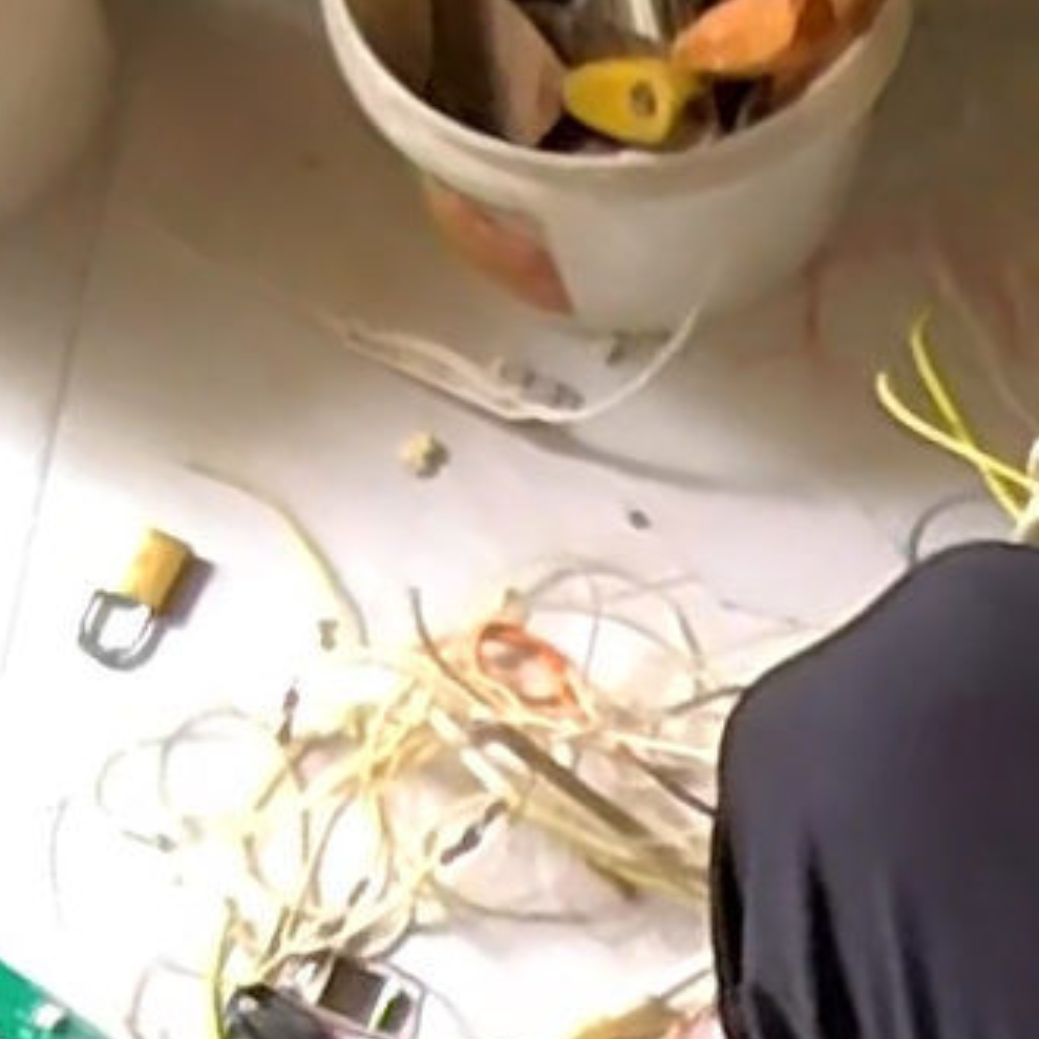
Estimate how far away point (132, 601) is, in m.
0.827
